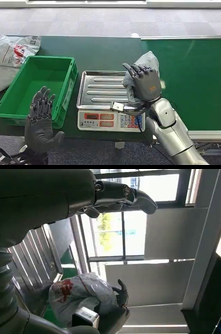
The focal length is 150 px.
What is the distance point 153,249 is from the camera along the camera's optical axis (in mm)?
2121

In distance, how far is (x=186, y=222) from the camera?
1.948 meters

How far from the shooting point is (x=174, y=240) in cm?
204.6

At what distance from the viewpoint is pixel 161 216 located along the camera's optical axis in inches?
76.05

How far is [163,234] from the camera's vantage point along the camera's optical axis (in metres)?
2.020

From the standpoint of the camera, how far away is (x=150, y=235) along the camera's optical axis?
203.8cm

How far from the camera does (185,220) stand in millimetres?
1937

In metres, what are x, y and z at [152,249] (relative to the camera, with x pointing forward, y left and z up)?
(2.121, -0.613, 0.032)

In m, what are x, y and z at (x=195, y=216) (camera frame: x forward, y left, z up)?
(1.915, -1.137, 0.462)

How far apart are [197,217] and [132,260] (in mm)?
1074

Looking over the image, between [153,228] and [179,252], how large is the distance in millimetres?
550

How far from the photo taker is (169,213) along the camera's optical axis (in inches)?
75.42

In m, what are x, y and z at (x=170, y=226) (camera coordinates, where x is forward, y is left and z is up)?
(1.975, -0.808, 0.335)

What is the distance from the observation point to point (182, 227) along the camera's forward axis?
196.8 centimetres
